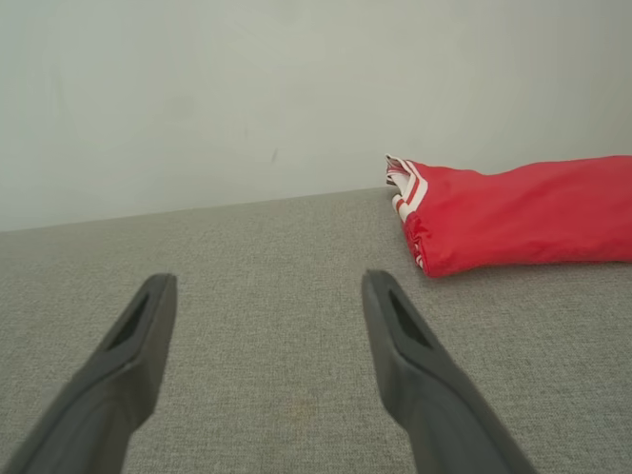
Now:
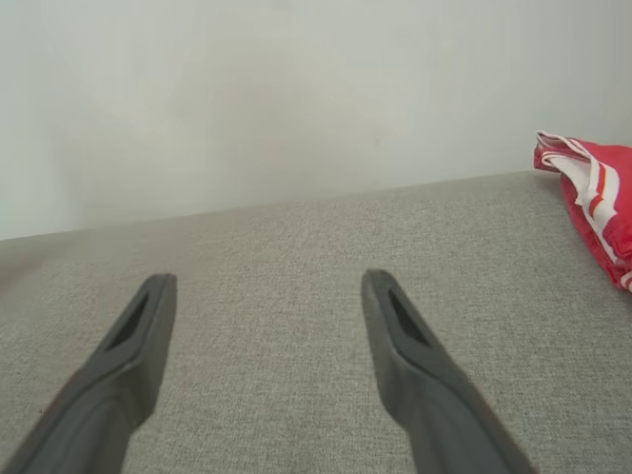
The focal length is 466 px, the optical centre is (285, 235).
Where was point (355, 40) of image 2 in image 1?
[254, 73]
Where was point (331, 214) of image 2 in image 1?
[225, 218]
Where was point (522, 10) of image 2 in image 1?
[387, 58]
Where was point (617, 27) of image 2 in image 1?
[459, 75]
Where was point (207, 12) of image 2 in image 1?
[124, 40]
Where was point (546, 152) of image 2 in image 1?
[390, 170]
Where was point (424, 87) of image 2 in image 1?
[312, 115]
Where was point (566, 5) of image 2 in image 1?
[421, 55]
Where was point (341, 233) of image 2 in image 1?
[230, 232]
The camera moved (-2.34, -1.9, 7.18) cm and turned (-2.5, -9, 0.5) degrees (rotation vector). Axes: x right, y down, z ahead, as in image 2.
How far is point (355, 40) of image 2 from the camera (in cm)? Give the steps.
In image 1: (254, 73)
Lens distortion: small
Without the rotation = (254, 73) rotated by (2.5, 9, -0.5) degrees = (326, 49)
Shift in x = 326 − 355 = -29 px
Pixels from centre = 326 − 285 = 41 px
Depth = (focal length × move right − pixels from centre × move ahead) / shift = (466 × (-2.34) − 41 × 7.18) / (-29) = (-1090.44 − 294.38) / (-29) = -1384.82 / (-29) = 47.8 cm
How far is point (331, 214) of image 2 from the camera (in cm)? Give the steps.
In image 1: (225, 218)
Lens distortion: small
Without the rotation = (225, 218) rotated by (2.5, 9, -0.5) degrees = (298, 198)
Shift in x = 298 − 331 = -33 px
Pixels from centre = 298 − 285 = 13 px
Depth = (focal length × move right − pixels from centre × move ahead) / shift = (466 × (-2.34) − 13 × 7.18) / (-33) = (-1090.44 − 93.34) / (-33) = -1183.78 / (-33) = 35.9 cm
